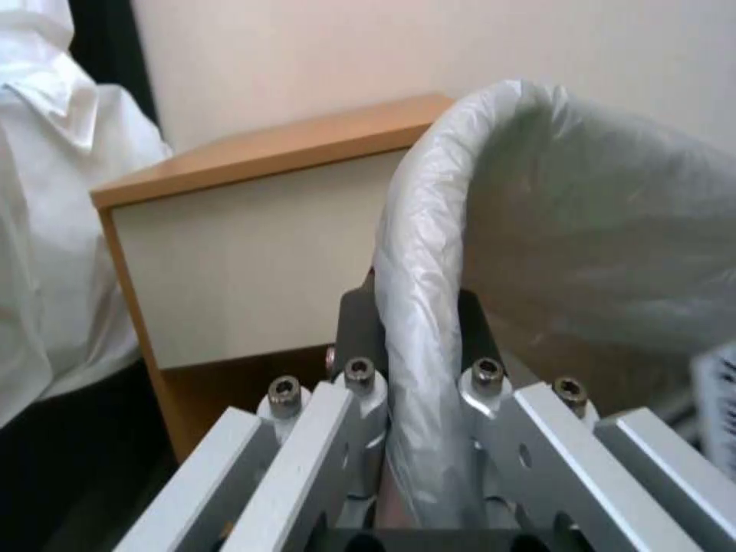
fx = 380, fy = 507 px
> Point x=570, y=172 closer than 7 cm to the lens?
No
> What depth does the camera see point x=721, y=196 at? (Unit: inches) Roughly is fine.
5 in
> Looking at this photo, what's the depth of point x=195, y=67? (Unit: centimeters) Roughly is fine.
64 cm
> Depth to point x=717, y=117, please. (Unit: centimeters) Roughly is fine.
64 cm
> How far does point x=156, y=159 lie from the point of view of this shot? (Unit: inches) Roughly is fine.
23 in
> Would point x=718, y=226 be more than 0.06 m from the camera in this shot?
Yes
